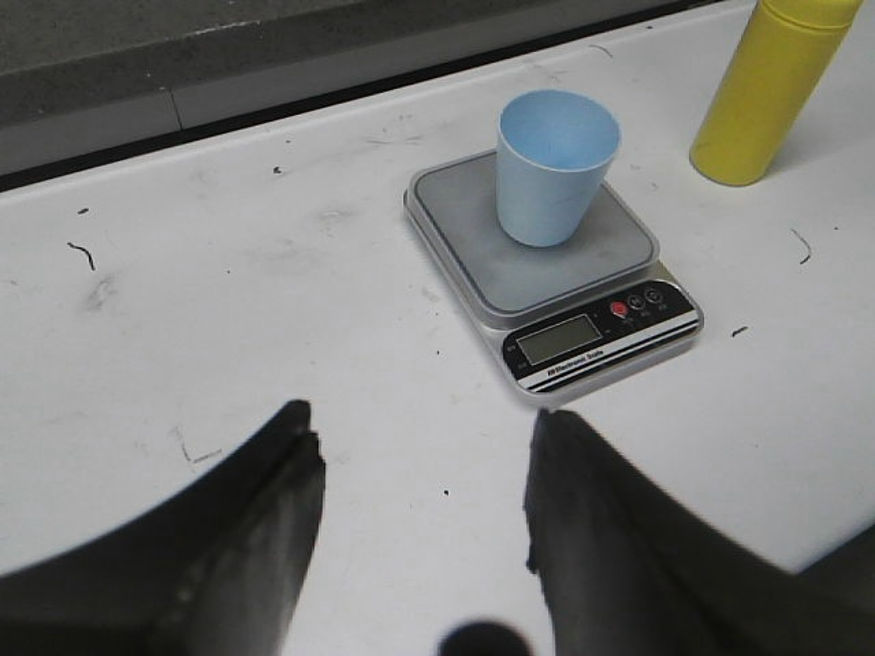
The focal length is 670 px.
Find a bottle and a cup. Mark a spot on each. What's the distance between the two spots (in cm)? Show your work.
Bottle: at (790, 37), depth ≈ 45.1 cm
Cup: at (557, 135), depth ≈ 45.1 cm
Gap across the image ≈ 16.9 cm
Depth gap = 45.1 - 45.1 = 0.0 cm
Distance = √(gap across the image² + depth gap²) = √(16.9² + 0.0²) = 16.9 cm
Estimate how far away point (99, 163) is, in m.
0.562
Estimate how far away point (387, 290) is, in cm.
48.0
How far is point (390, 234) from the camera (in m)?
0.513
